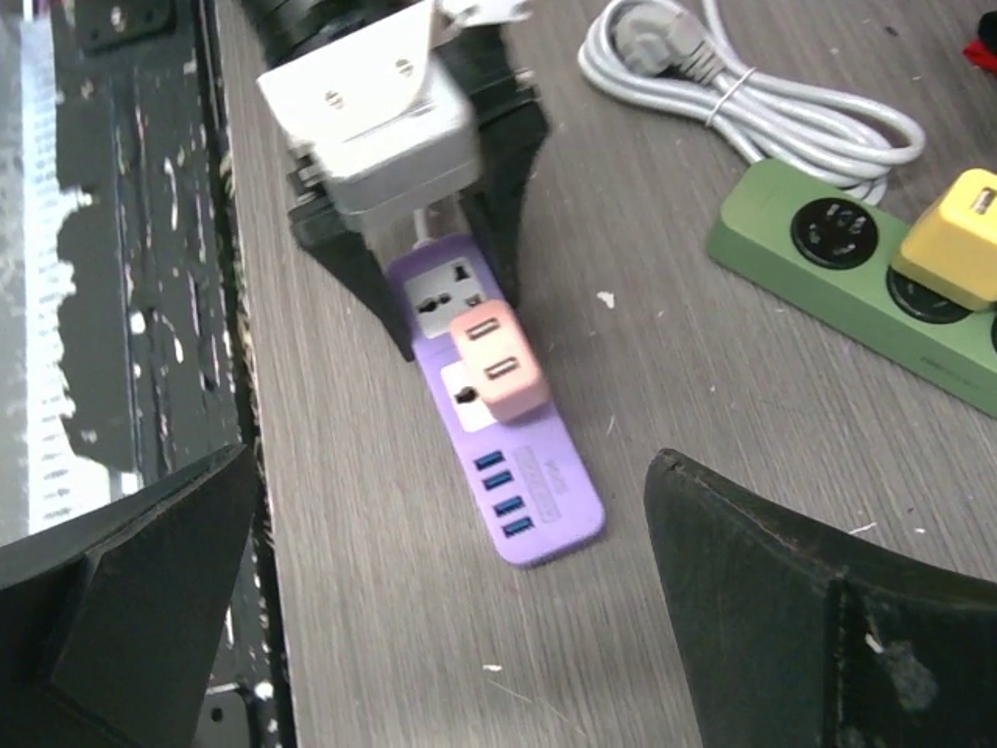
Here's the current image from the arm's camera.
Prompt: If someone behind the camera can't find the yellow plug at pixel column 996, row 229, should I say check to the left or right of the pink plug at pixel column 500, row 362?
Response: right

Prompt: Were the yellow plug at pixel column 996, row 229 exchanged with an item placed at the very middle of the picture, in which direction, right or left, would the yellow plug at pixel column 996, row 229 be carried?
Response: left

